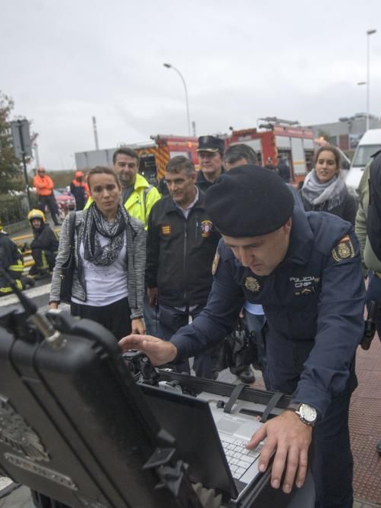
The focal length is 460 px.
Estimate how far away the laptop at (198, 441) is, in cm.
109.2
